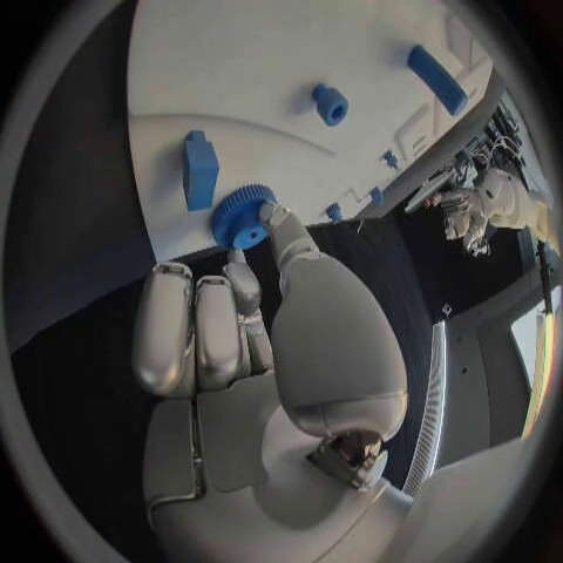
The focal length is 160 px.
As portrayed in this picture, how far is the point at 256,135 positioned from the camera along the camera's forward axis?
72 millimetres

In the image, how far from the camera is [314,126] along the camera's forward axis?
2.81 inches

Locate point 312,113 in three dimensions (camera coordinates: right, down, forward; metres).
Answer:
(0.018, -0.069, 0.063)

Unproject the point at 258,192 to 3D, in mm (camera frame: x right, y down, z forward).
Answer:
(-14, -51, 107)

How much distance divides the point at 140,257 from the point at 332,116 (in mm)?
153

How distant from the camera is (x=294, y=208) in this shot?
6.85 inches

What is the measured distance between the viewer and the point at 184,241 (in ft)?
0.39

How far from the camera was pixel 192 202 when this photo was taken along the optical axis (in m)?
0.06

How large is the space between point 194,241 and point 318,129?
0.384 feet

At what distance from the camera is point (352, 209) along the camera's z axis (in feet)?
0.94

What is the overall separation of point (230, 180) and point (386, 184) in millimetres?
317

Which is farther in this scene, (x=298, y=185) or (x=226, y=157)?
(x=298, y=185)

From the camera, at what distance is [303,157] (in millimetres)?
107

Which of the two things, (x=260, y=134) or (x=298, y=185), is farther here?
(x=298, y=185)

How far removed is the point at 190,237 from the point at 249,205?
2.18 inches

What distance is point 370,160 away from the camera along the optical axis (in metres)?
0.15

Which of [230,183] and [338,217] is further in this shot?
[338,217]
